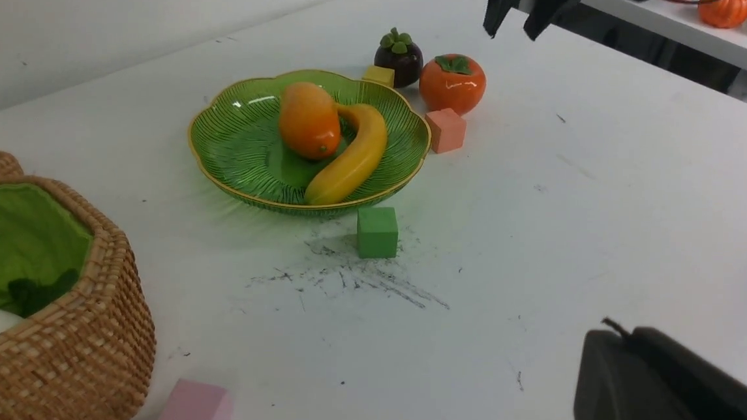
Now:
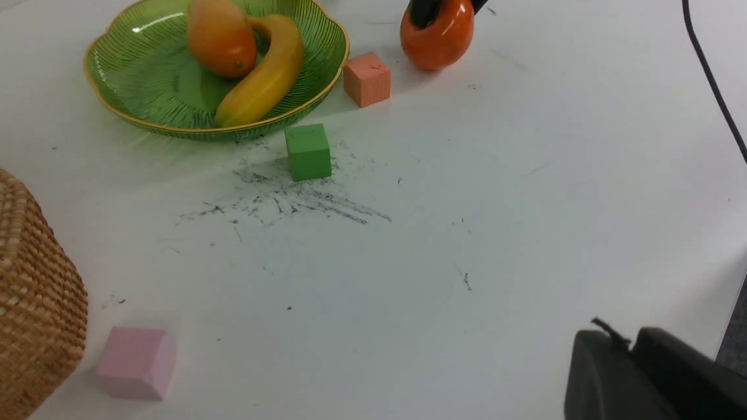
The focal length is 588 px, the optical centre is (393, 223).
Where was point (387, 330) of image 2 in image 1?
[435, 418]
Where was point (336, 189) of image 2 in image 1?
[398, 271]
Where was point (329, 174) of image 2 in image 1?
[393, 255]
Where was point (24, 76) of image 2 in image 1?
[129, 136]
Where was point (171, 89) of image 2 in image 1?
[258, 161]
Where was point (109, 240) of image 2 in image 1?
[184, 294]
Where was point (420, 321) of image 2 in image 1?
[469, 413]
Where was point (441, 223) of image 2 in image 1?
[498, 317]
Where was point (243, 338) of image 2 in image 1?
[295, 406]
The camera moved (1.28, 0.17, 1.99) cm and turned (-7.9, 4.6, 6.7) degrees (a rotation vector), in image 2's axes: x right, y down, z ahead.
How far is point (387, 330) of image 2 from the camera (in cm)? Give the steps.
In image 1: (435, 418)
Lens distortion: small
With the camera's turn undone = (435, 418) rotated by (7.9, -4.6, -6.7) degrees = (404, 328)
Shift in x = 404 − 387 = 17 px
Pixels from centre = 404 − 393 = 11 px
Depth = (focal length × move right − pixels from centre × move ahead) ÷ shift = (588 × 1.28 − 11 × 1.99) ÷ 17 = (752.64 − 21.89) ÷ 17 = 730.75 ÷ 17 = 43.0 cm
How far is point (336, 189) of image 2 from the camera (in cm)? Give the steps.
In image 1: (398, 271)
Lens distortion: small
With the camera's turn undone = (398, 271) rotated by (7.9, -4.6, -6.7) degrees = (352, 192)
Shift in x = 352 − 336 = 16 px
Pixels from centre = 352 − 393 = -41 px
Depth = (focal length × move right − pixels from centre × move ahead) ÷ shift = (588 × 1.28 − (-41) × 1.99) ÷ 16 = (752.64 − (-81.59)) ÷ 16 = 834.23 ÷ 16 = 52.1 cm
